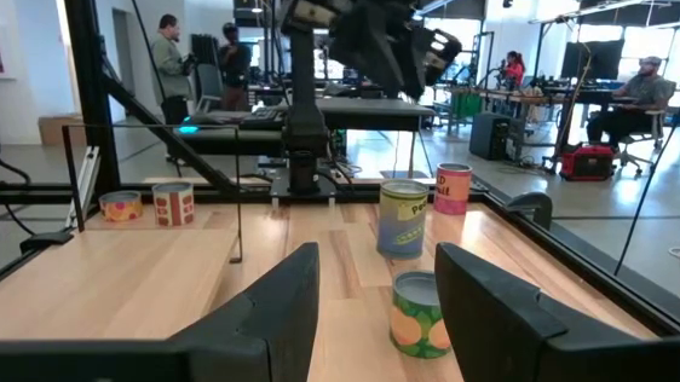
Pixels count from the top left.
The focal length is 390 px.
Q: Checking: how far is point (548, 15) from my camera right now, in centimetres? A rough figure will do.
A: In this image, the depth of point (548, 15) is roughly 505cm.
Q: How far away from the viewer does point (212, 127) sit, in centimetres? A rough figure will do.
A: In camera coordinates, point (212, 127) has a depth of 118cm.
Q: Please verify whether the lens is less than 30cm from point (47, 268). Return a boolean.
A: False
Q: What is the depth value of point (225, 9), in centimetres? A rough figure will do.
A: From where the picture was taken, point (225, 9) is about 520cm away.
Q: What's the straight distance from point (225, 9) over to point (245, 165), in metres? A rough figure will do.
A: As the crow flies, point (225, 9) to point (245, 165) is 4.83m.
